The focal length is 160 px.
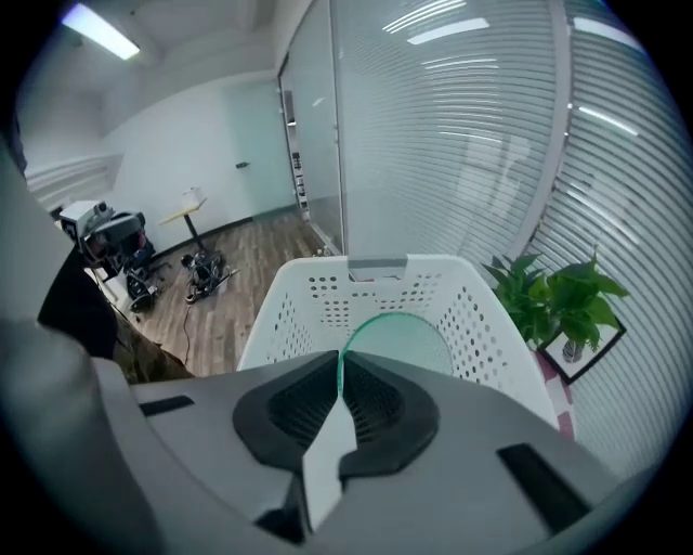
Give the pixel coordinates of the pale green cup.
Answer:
(403, 337)

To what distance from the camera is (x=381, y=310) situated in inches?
10.73

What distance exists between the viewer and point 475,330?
17.0 centimetres

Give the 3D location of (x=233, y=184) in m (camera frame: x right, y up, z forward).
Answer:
(-1.877, 1.490, 2.264)

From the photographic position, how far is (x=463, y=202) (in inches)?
17.08

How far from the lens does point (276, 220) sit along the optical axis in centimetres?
269.0

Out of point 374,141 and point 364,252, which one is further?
point 364,252

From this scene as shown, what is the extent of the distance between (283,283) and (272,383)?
0.154 metres

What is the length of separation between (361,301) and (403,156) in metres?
0.645

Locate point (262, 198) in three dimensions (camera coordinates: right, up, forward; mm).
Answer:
(-1468, 1330, 2624)

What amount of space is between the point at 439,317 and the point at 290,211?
3.181 m

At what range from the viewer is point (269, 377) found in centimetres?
6.5

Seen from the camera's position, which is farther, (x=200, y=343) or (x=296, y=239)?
(x=296, y=239)

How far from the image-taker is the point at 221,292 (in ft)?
4.901

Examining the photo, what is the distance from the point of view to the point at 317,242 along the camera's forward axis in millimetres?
2040

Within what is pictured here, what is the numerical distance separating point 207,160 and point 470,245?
340.3 cm

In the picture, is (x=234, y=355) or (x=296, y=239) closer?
(x=234, y=355)

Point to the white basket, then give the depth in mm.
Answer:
(302,308), 250 mm

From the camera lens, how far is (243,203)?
251.6cm
